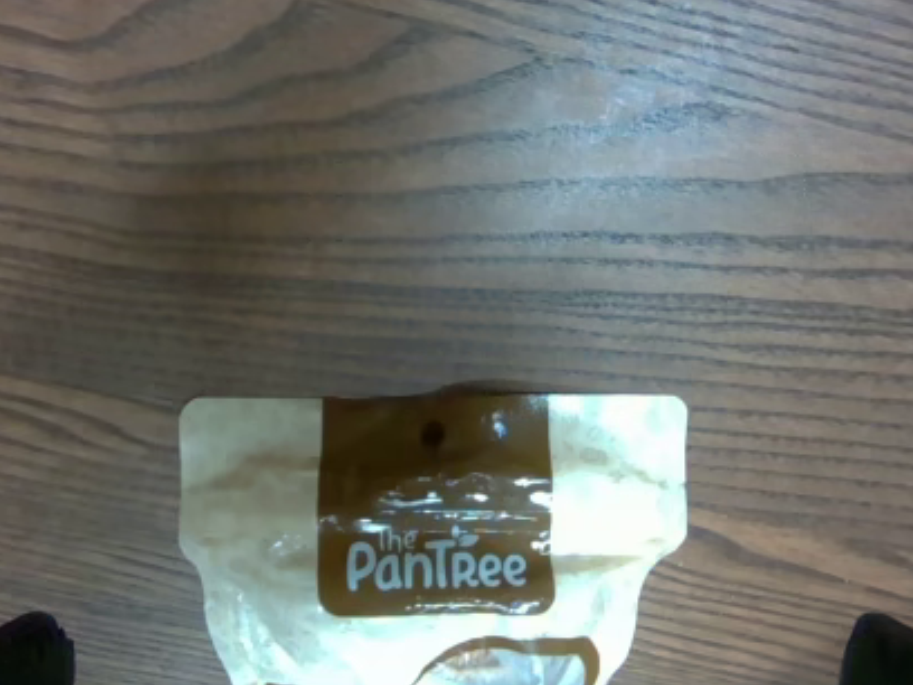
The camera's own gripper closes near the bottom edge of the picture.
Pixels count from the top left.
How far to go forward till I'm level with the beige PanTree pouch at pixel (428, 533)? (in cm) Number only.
10

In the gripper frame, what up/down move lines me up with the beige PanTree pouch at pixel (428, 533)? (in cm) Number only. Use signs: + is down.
6

